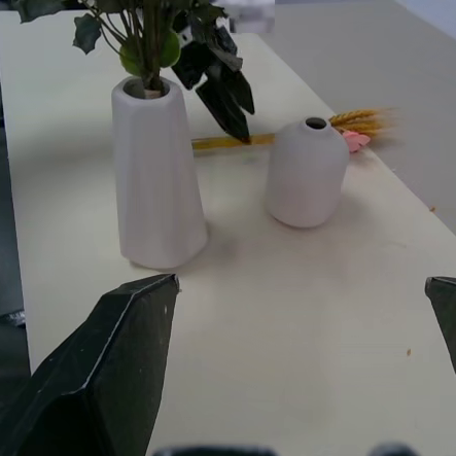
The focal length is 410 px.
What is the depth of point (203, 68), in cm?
30.9
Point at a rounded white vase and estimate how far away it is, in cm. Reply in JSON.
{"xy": [164, 234], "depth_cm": 30.2}
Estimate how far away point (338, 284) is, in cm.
33.1
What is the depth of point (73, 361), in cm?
6.1
